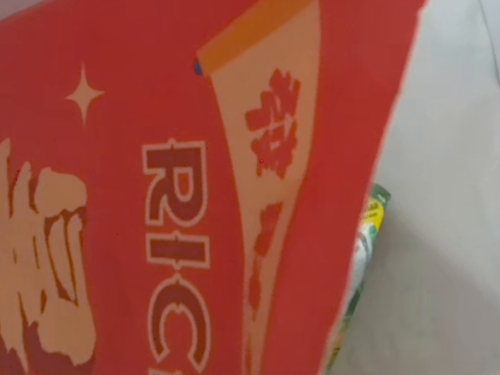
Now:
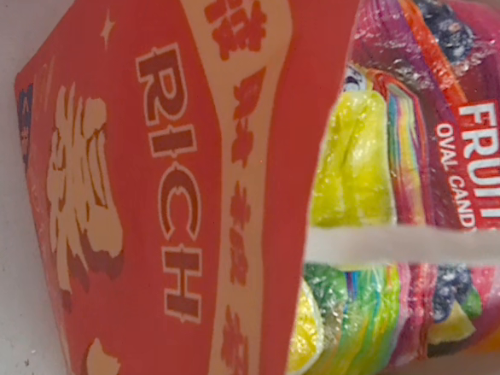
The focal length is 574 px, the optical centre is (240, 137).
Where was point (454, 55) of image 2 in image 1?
moved
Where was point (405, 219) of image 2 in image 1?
moved
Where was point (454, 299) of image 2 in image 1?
moved
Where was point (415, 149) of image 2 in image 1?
moved
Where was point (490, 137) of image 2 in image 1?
moved
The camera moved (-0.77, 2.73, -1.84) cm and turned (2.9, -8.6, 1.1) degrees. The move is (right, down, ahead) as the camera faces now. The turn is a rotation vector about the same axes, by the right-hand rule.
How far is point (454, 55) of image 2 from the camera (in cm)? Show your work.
Match in image 1: it moved, so can't triangulate
Depth ~ 18.7 cm
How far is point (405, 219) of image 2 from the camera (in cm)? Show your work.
Match in image 1: it moved, so can't triangulate
Depth ~ 17.9 cm
